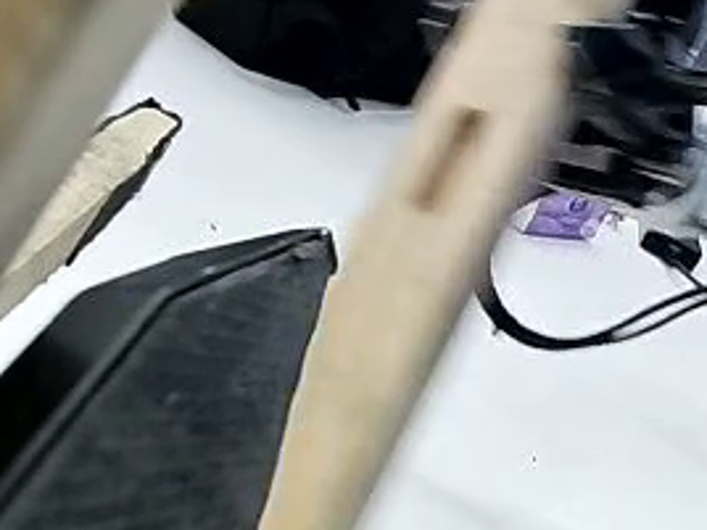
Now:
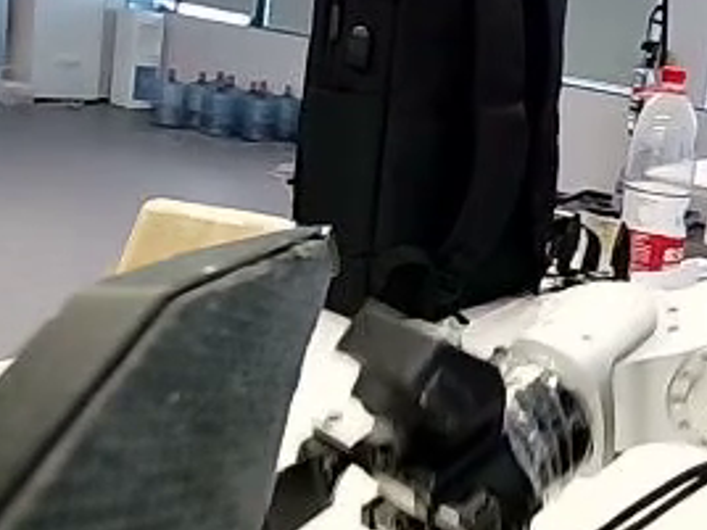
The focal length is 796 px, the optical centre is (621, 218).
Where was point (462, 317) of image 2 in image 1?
[355, 105]
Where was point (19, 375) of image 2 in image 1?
on the gripper
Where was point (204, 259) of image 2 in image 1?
on the gripper
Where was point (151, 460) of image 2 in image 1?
on the gripper
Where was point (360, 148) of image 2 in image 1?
out of view
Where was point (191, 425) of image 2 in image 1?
on the gripper
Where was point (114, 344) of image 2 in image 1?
on the gripper
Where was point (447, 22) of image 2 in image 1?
out of view
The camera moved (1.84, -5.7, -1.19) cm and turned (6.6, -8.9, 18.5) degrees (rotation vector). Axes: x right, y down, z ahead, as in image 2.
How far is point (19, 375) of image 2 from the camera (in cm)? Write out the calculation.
Match in image 1: it moves with the camera, so can't triangulate
Depth ≈ 6.1 cm
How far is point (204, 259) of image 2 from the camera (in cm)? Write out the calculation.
Match in image 1: it moves with the camera, so can't triangulate
Depth ≈ 7.9 cm
